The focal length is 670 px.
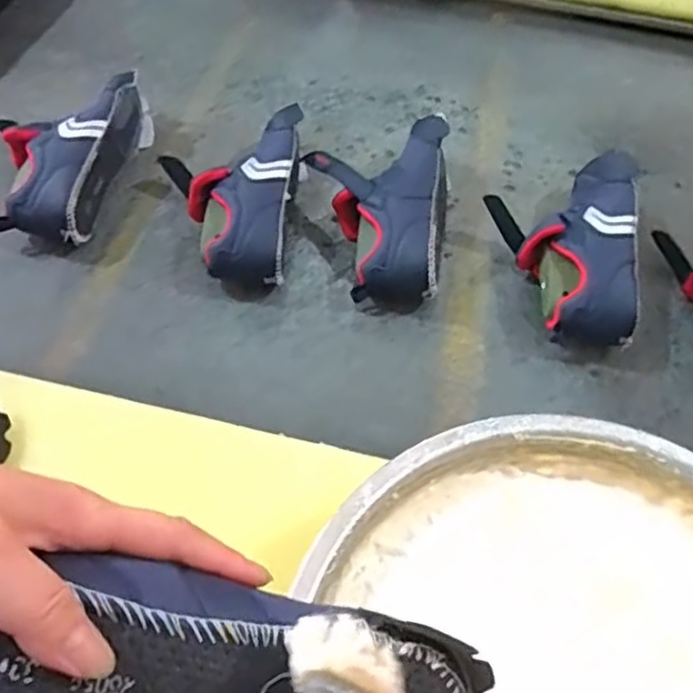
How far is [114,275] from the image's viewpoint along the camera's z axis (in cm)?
66.6

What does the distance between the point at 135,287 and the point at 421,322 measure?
0.279m

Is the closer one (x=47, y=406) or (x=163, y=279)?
(x=47, y=406)

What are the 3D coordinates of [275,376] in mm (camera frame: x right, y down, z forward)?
(-65, 28, 614)

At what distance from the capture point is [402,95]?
86.0 centimetres

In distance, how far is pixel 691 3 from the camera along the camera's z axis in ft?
3.172

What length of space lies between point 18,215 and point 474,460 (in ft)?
1.599

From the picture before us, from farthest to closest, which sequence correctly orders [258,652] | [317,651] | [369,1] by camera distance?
[369,1]
[258,652]
[317,651]

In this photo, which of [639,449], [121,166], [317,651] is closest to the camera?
[317,651]

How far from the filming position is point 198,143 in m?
0.784

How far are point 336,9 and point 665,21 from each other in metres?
0.462

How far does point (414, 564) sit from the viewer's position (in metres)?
0.425

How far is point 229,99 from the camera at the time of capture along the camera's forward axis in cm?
83.0

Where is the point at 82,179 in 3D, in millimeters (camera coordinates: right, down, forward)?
(-254, -160, 646)

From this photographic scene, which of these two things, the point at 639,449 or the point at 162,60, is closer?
the point at 639,449

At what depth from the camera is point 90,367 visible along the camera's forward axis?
605 mm

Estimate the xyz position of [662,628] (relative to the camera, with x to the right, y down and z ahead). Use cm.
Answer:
(20.1, 18.0, 42.9)

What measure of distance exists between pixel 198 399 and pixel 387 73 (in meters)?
0.518

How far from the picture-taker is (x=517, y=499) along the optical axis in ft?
1.488

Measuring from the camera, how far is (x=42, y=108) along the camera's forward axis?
82.3 cm

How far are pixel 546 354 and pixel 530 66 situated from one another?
451 mm

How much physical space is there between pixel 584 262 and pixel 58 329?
1.626 ft

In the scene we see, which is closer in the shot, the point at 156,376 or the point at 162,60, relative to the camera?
the point at 156,376
